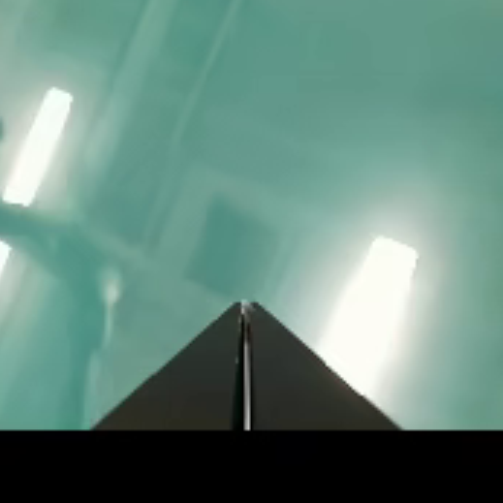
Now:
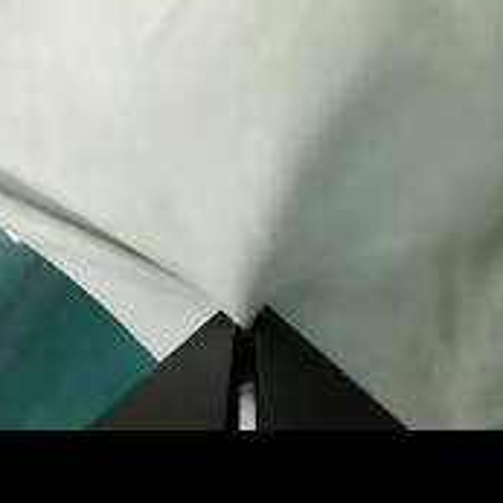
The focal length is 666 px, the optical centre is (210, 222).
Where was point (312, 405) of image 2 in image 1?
on the gripper
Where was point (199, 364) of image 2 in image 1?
on the gripper
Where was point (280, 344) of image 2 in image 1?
on the gripper
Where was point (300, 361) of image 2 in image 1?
on the gripper
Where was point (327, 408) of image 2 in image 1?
on the gripper
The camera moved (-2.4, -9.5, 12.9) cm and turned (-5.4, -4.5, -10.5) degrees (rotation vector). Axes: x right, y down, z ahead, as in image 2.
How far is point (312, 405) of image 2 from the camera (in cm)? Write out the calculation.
Same point in image 1: it moves with the camera, so can't triangulate
Estimated depth ≈ 10.9 cm
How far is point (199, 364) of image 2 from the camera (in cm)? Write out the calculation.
Same point in image 1: it moves with the camera, so can't triangulate
Estimated depth ≈ 12.7 cm
